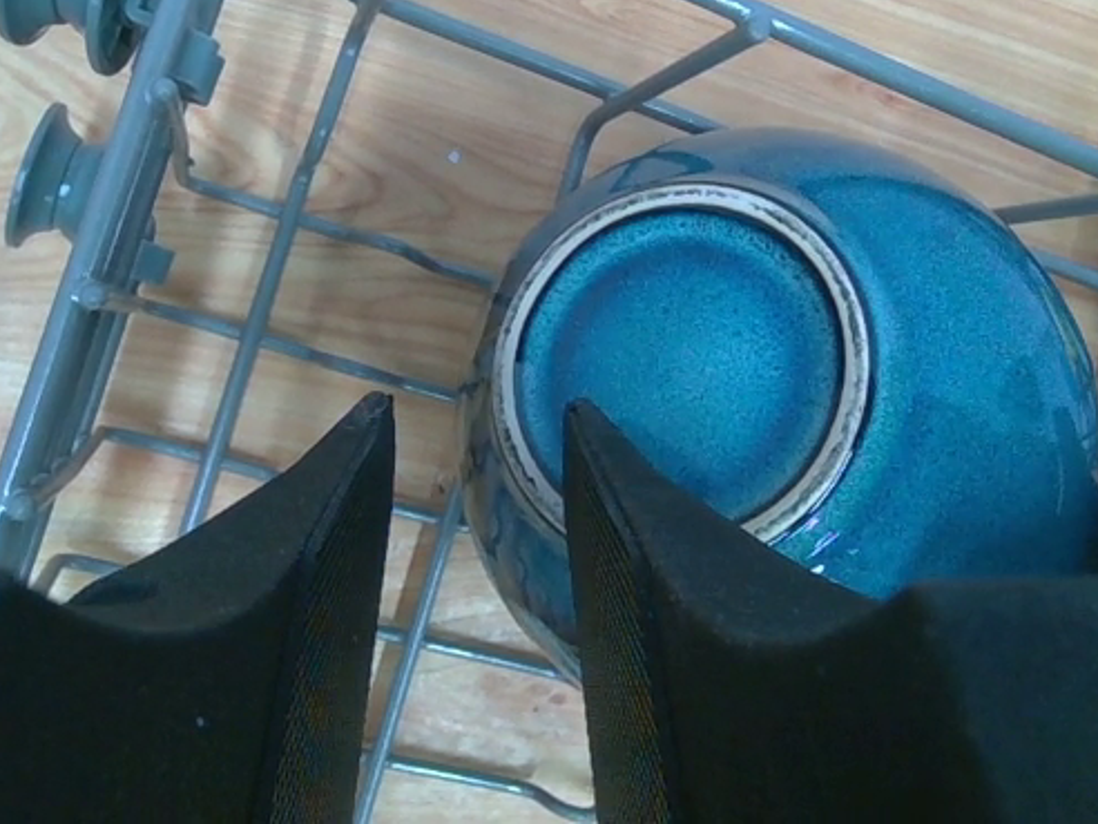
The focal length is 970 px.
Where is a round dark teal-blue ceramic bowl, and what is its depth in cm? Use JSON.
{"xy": [800, 315], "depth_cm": 15.0}
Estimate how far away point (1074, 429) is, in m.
0.159
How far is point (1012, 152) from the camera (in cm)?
27.6
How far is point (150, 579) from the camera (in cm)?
7.8
